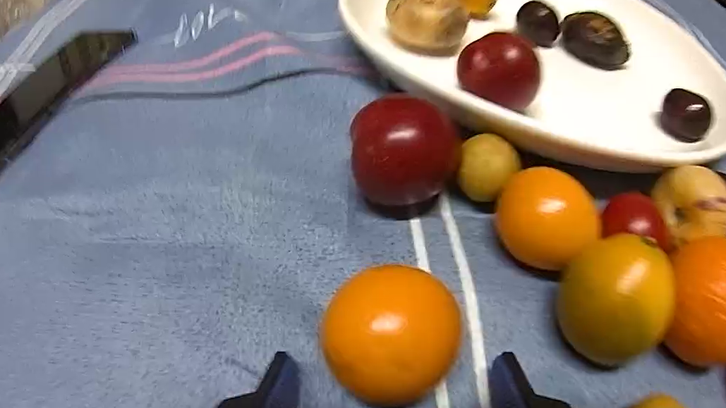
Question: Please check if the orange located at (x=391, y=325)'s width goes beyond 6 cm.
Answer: No.

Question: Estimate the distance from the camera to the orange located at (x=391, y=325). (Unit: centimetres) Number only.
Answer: 10.3

